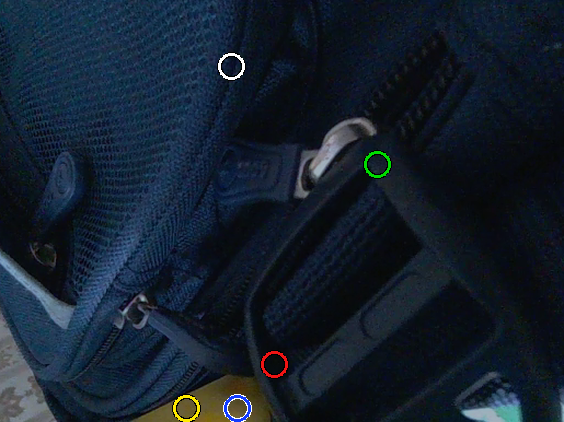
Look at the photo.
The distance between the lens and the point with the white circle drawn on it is 7 centimetres.
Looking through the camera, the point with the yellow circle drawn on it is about 7 centimetres away.
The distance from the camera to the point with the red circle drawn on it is 6 centimetres.
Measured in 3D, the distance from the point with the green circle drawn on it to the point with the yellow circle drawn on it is 5 centimetres.
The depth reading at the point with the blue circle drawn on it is 7 centimetres.
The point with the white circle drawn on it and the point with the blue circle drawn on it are 6 centimetres apart.
